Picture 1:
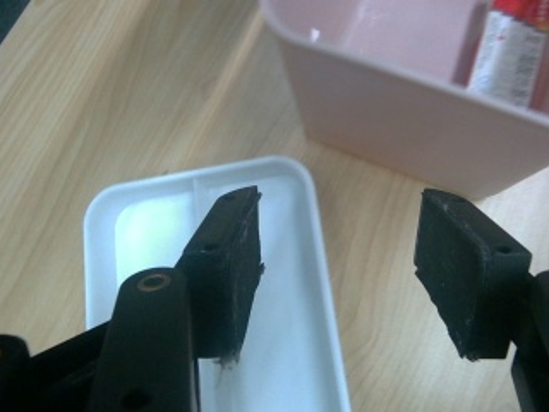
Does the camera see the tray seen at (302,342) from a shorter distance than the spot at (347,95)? No
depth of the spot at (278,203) 27.0 centimetres
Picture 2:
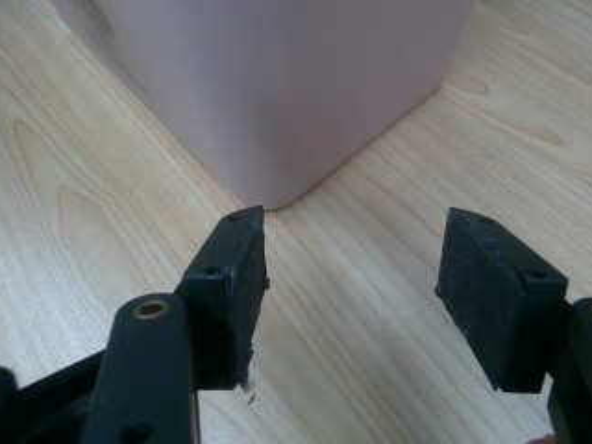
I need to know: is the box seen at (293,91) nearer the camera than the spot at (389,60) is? Yes
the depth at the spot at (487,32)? 26.1 centimetres
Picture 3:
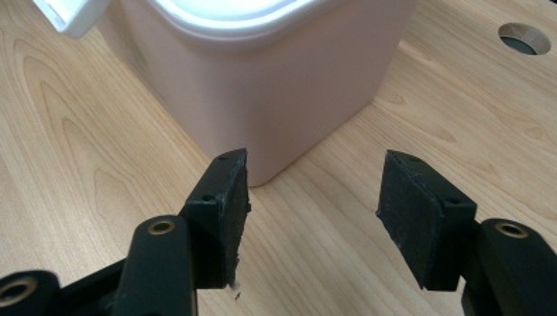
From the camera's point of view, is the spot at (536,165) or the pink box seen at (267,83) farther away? The spot at (536,165)
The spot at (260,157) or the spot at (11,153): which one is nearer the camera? The spot at (260,157)
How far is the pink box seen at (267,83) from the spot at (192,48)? 3.7 centimetres
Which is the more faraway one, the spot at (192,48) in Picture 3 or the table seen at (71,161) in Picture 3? The table seen at (71,161) in Picture 3
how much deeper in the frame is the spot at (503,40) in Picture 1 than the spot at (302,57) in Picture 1 8.2 centimetres
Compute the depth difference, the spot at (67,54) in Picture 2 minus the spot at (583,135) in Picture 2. 4.5 centimetres
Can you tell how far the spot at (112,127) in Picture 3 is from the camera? 24.0 centimetres
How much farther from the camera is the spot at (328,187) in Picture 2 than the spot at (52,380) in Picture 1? 14.2 centimetres
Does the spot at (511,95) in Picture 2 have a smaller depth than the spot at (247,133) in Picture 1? Yes
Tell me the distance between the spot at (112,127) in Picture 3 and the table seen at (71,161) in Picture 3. 3.7 centimetres
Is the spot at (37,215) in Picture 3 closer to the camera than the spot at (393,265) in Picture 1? Yes
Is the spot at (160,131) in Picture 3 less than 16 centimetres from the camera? No
